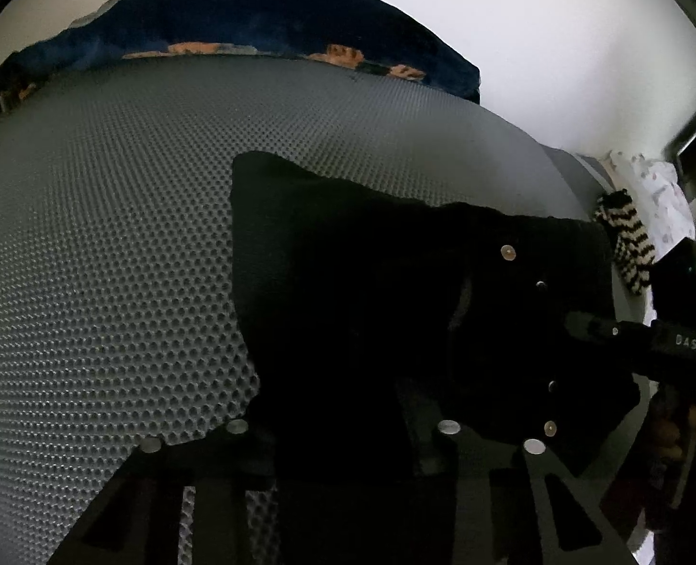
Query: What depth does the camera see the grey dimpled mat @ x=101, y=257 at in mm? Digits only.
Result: 122
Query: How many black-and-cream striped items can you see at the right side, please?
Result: Just one
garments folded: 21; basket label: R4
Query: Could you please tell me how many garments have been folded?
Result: 21 garments
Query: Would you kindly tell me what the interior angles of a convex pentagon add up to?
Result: The interior angles of a convex pentagon add up to 540 degrees.
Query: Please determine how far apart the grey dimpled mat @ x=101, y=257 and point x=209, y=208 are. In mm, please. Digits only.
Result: 73
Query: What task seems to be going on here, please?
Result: It looks like a black piece of clothing or fabric is being handled, perhaps to fold it.
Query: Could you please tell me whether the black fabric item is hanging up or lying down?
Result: The black fabric item is lying down on the grey textured surface.
